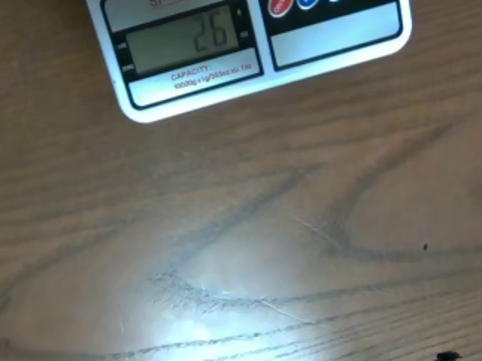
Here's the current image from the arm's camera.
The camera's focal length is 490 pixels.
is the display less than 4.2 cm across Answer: yep
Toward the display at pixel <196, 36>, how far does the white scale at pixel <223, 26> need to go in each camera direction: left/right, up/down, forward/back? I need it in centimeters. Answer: left: 1.3, down: 0.5 and forward: 0.0
